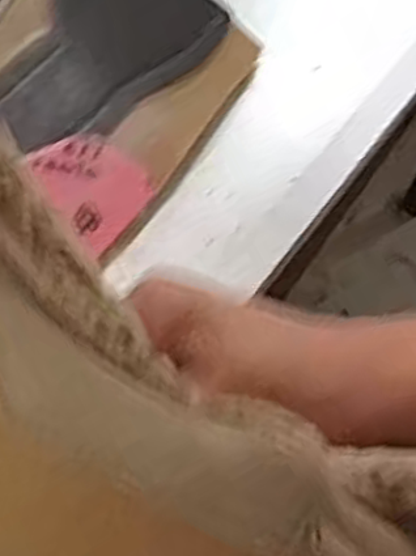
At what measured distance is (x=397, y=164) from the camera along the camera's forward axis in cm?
123.9

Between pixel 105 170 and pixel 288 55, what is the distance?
5.74 inches

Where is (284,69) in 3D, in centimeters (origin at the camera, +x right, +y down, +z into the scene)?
(4.3, -11.6, 47.4)

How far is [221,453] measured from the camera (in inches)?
7.87

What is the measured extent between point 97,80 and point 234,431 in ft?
0.789

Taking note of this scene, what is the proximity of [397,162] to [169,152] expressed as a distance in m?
0.873

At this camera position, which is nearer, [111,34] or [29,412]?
[29,412]

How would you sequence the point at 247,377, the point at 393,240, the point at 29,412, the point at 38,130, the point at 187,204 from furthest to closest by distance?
the point at 393,240
the point at 187,204
the point at 38,130
the point at 247,377
the point at 29,412

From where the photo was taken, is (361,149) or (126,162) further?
(361,149)

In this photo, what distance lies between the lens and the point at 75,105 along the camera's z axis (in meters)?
0.391

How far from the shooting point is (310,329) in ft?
0.969

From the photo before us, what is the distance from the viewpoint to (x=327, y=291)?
3.931 ft

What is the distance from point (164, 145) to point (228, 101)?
5.2cm

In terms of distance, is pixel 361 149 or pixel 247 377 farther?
pixel 361 149

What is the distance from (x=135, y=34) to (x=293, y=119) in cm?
10.0

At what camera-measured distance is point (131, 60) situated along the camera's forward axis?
405 mm

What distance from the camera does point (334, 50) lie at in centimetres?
48.6

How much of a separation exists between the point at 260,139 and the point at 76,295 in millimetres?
263

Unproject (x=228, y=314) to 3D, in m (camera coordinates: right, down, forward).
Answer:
(0.007, 0.012, 0.289)

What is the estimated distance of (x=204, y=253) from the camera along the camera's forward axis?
1.329 ft

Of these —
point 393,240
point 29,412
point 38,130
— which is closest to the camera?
point 29,412

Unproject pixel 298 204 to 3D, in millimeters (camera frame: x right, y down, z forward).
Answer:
(45, -37, 429)

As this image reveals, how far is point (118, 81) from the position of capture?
15.86 inches
